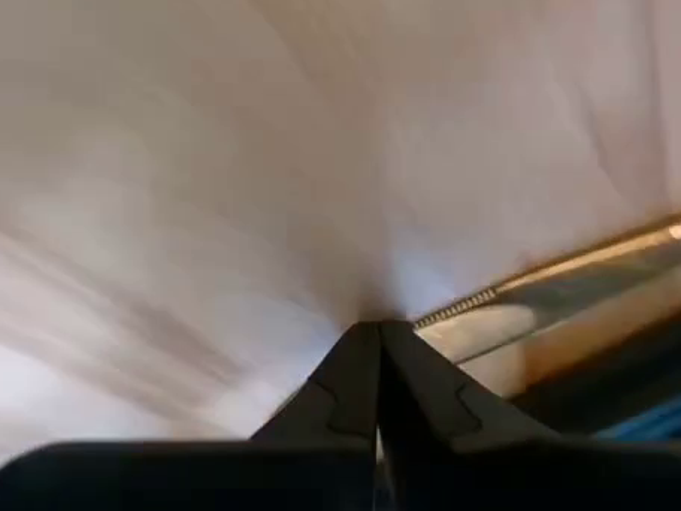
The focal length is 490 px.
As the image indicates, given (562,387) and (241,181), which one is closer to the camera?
(241,181)

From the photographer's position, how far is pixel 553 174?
0.09 m

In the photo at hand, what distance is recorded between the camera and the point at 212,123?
7.1 centimetres

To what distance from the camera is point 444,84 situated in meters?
0.07

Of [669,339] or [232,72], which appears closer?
[232,72]

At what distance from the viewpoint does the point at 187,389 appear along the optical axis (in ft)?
0.35

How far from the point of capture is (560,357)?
126 millimetres

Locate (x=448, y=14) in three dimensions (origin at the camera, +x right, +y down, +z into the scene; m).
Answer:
(0.015, -0.033, 0.067)

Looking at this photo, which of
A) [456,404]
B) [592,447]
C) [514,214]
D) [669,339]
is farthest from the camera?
[669,339]

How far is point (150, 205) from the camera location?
77 millimetres

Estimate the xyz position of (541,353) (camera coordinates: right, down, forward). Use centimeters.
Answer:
(5.0, 2.5, 12.2)

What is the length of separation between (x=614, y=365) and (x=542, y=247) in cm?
5.6

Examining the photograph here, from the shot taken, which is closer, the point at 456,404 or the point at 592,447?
the point at 592,447

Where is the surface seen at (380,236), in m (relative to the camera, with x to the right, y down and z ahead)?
(0.007, -0.003, 0.088)

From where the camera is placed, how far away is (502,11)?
6.8cm

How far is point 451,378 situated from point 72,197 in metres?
0.06

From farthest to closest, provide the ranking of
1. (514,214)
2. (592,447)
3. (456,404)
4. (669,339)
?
(669,339)
(514,214)
(456,404)
(592,447)

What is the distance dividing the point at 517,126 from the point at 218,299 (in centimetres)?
6.1

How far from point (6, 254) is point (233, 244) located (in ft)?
0.12

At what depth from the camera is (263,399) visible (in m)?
0.11

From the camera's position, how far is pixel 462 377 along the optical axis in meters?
0.07

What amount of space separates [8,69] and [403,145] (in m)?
0.06
